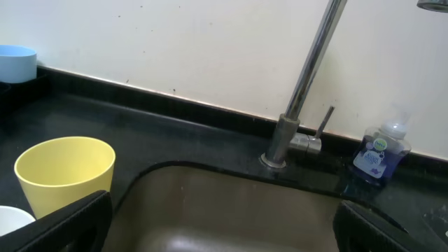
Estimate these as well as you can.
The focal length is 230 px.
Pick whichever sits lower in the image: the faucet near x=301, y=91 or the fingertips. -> the fingertips
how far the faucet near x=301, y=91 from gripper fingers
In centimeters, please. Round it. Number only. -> 33
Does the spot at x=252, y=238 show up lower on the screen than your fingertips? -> yes
